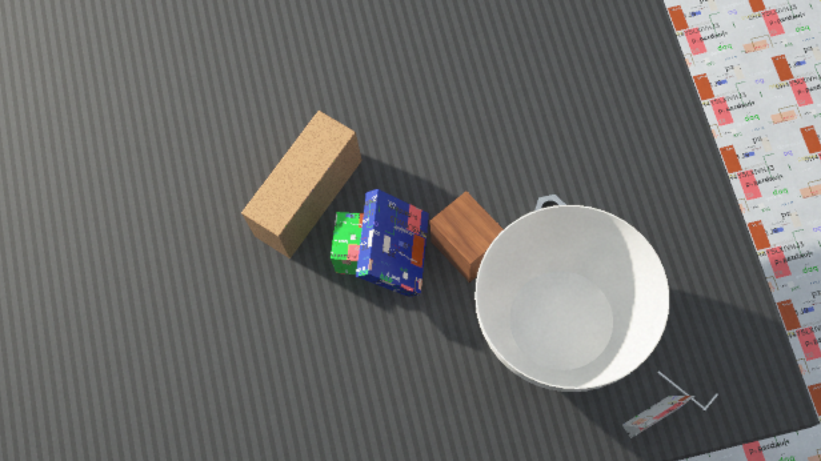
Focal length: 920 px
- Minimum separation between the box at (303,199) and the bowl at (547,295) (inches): 8 in
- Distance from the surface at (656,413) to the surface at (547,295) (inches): 7 in
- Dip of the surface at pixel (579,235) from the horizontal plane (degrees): 67°
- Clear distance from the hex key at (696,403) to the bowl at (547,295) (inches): 2 in
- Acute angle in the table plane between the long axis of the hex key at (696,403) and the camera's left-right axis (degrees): 42°
